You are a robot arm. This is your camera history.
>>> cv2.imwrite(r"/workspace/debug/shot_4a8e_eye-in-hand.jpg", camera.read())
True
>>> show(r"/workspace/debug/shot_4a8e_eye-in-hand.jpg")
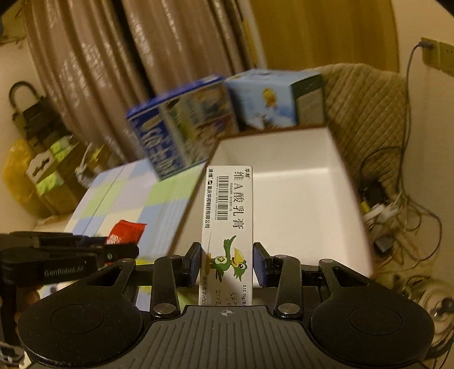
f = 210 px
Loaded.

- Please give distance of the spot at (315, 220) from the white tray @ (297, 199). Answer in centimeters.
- 6.7 cm
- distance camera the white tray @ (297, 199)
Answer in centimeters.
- 42.5 cm
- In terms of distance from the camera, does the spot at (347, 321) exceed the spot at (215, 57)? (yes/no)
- no
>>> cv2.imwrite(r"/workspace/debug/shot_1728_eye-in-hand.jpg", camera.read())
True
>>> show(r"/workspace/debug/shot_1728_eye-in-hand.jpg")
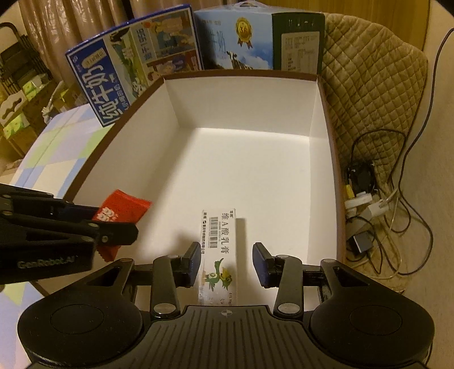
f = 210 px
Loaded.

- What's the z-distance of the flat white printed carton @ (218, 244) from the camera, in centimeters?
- 22.3 cm
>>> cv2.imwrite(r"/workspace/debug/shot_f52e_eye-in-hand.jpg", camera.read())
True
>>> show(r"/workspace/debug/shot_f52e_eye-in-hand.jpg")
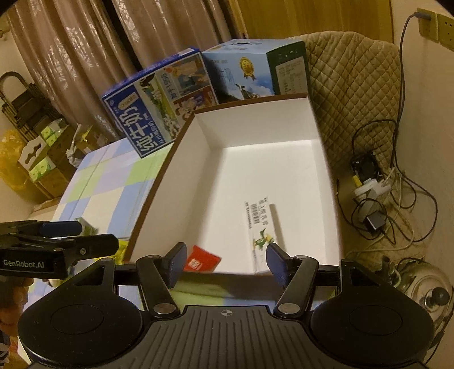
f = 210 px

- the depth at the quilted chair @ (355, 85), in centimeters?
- 50.5 cm
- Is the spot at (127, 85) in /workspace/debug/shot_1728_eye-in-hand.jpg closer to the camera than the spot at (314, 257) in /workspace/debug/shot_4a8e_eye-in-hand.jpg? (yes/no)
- no
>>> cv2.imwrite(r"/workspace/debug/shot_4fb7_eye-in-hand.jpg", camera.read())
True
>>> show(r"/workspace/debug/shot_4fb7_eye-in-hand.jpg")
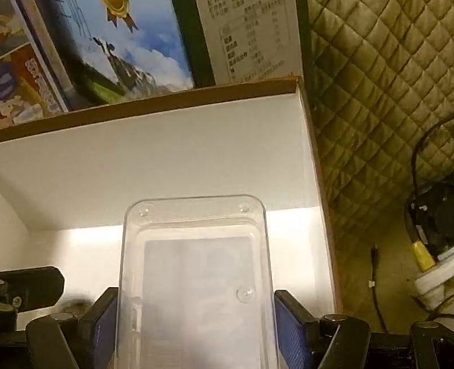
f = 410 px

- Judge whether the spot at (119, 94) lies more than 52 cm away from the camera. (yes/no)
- no
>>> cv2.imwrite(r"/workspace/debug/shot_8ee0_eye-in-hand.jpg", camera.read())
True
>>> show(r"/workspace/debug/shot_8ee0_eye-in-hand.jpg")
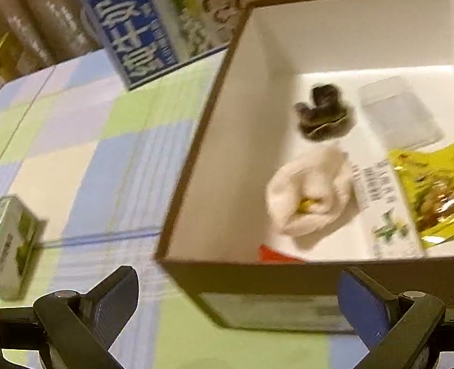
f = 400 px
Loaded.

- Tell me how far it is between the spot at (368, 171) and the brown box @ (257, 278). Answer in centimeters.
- 17.4 cm
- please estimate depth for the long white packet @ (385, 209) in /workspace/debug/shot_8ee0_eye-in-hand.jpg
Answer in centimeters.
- 32.9 cm
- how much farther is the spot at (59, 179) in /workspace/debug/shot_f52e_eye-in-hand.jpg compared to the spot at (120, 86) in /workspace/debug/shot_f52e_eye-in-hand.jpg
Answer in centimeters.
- 68.1 cm
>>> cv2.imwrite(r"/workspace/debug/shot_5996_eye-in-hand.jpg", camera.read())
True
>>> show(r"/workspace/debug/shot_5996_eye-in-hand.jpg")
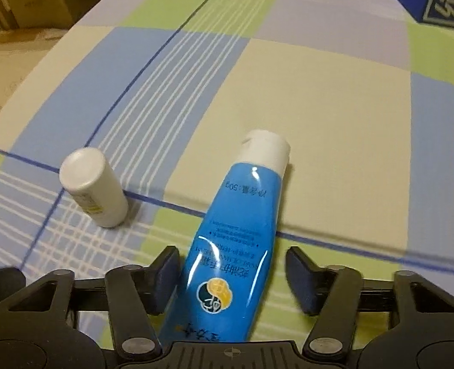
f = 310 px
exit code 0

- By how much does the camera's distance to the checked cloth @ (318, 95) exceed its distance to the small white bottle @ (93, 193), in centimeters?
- 7.1 cm
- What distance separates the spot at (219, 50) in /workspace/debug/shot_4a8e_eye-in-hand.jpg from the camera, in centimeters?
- 115.6 cm
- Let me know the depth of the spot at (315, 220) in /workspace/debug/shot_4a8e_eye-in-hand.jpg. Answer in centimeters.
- 37.4 cm
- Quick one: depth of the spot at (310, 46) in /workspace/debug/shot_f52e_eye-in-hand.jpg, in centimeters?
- 44.8 cm
